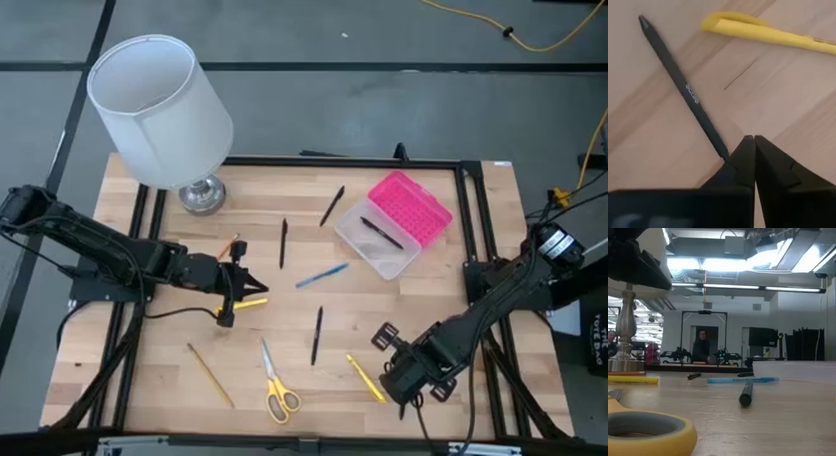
hmm, the black pen at pixel (682,85)... left of my hand or right?
Answer:
For the black pen at pixel (682,85), it's left.
In the eye-in-hand camera, how far vertically is the black pen at pixel (682,85) from the gripper's approach line?
Answer:
Go 2.1 cm up.
Report the distance the black pen at pixel (682,85) lies ahead of the fingertips along the gripper's heading.
Answer:
5.2 cm in the pointing direction.
